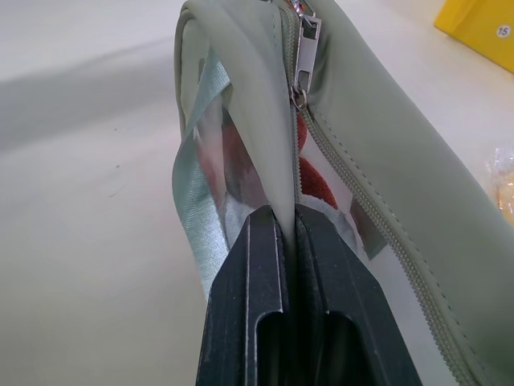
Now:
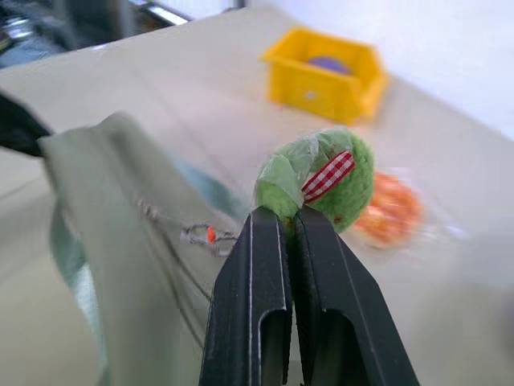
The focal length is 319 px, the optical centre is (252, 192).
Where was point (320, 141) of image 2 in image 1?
moved
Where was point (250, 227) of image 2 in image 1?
on the gripper
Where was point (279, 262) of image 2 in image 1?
on the gripper
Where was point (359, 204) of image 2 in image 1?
moved
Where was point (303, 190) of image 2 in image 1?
moved
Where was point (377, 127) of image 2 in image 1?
out of view
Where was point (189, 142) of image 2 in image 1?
hidden
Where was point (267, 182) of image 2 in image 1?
moved
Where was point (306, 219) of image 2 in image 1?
on the gripper
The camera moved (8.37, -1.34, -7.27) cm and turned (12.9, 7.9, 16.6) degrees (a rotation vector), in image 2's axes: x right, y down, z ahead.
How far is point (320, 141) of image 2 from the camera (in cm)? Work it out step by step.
Match in image 1: it moved, so can't triangulate
Estimated depth ≈ 10.5 cm
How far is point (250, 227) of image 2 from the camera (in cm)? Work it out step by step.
Match in image 1: it moves with the camera, so can't triangulate
Estimated depth ≈ 7.5 cm
